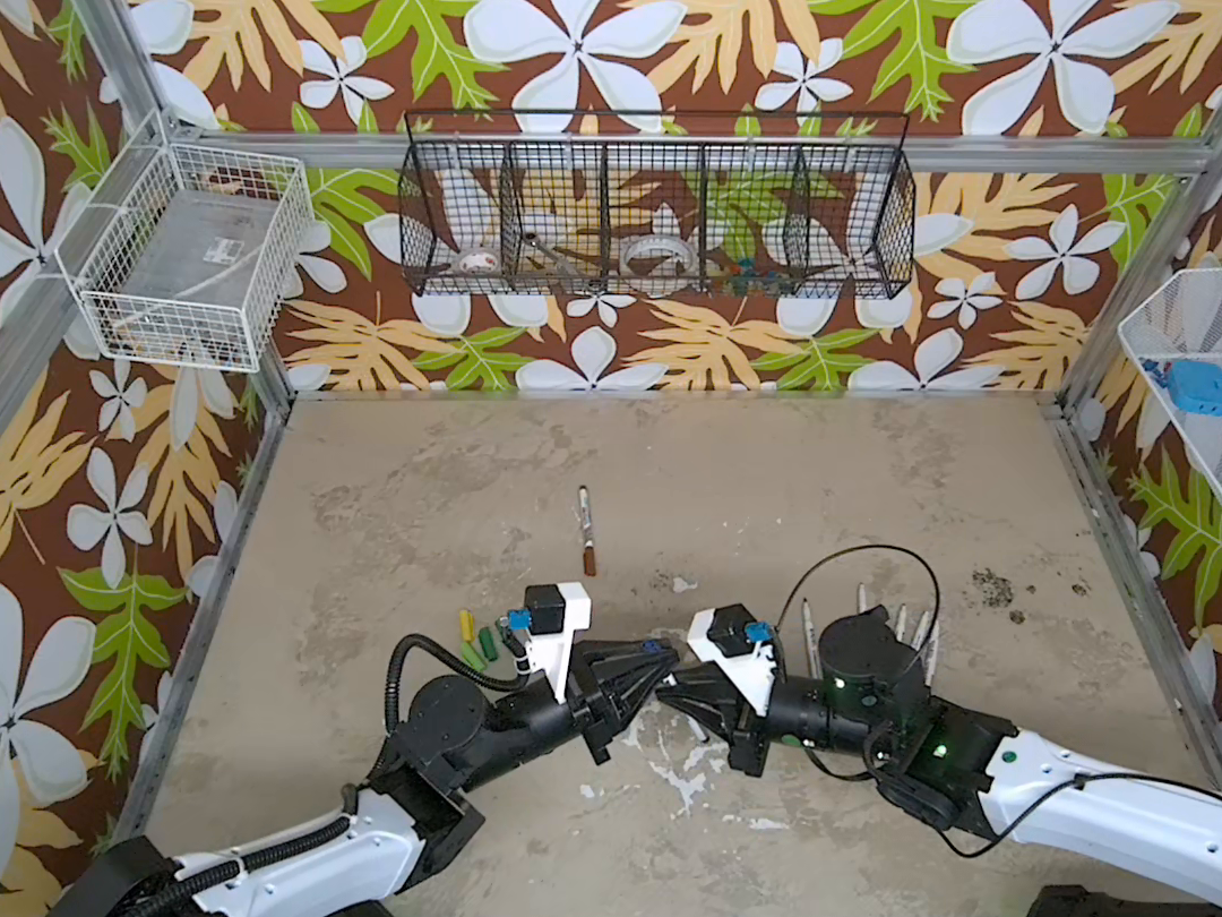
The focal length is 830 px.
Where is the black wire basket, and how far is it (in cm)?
(608, 202), 98.3 cm
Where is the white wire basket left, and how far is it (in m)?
(190, 258), 0.869 m
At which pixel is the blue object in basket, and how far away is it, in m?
(1198, 386), 0.873 m
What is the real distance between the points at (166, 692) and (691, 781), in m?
0.627
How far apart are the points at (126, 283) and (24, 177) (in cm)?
12.3
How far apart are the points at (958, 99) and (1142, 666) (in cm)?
68.0
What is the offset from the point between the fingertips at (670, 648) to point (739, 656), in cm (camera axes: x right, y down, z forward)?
5.0, -1.0, -7.9
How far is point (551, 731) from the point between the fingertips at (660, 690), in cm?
11.5
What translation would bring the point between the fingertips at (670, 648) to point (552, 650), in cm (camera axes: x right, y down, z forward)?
-9.5, -1.1, -6.3
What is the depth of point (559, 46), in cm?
87.2
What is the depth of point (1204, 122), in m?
0.937
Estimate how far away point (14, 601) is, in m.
0.727
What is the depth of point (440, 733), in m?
0.594
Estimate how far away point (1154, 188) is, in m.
1.006
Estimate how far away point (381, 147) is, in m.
0.935
